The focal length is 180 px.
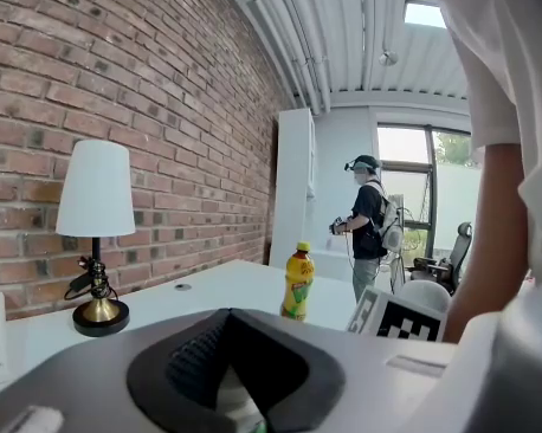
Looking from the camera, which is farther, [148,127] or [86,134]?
[148,127]

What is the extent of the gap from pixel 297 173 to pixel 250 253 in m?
0.741

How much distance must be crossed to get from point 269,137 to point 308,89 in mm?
1144

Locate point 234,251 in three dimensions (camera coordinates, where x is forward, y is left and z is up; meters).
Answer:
(1.041, 0.212, -0.210)

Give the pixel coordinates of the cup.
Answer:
[231,395]

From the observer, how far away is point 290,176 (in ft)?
4.801

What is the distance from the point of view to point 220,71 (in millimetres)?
767

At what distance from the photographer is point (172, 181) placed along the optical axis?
0.562 m

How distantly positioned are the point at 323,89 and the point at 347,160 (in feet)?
3.451

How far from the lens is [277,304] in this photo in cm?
51.8

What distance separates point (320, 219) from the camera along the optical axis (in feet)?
8.638

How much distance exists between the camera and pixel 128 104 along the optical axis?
14.30 inches

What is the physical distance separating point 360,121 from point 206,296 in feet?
10.291

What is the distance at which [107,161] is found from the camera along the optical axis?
0.224 meters

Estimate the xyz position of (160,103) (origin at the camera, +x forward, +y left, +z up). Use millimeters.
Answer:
(469, 351, 391)

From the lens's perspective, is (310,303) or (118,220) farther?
(310,303)

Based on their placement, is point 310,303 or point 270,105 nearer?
point 310,303

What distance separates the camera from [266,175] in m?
1.471
